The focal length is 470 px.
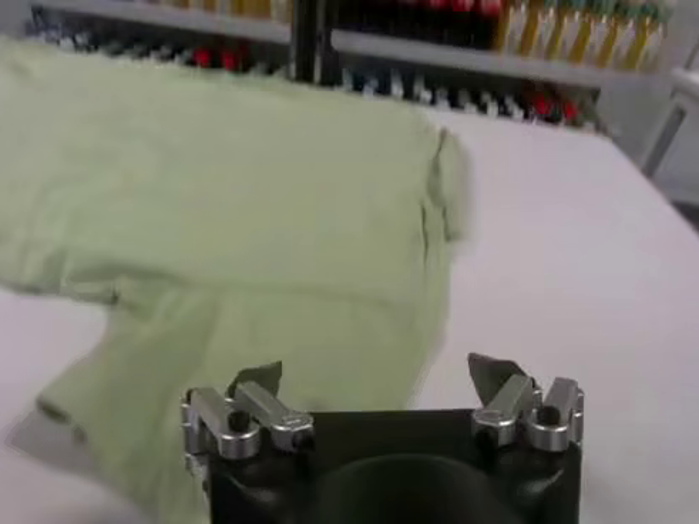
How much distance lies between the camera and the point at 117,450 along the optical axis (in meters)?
0.212

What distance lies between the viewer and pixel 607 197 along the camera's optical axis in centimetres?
47.7

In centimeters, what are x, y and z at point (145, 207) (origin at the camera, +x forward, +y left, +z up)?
(36.8, 15.6, 4.2)

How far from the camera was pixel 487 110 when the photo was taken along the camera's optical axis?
1342 millimetres

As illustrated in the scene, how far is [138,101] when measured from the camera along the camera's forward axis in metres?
0.526

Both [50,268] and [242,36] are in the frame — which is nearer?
[50,268]

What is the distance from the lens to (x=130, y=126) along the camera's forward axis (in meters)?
0.476

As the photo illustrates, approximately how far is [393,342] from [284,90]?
434 mm

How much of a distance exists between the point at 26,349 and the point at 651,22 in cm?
148.4

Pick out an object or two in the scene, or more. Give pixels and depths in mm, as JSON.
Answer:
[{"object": "sleeve", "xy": [248, 356], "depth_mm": 264}]

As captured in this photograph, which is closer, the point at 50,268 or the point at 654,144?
the point at 50,268

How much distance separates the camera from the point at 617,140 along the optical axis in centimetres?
146.2

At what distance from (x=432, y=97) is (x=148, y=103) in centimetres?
99.4

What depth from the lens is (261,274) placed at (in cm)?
32.0

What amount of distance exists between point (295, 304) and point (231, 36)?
55.12 inches

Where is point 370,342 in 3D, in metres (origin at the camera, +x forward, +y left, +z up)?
(0.282, -0.013, -0.048)

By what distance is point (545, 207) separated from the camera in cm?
44.5
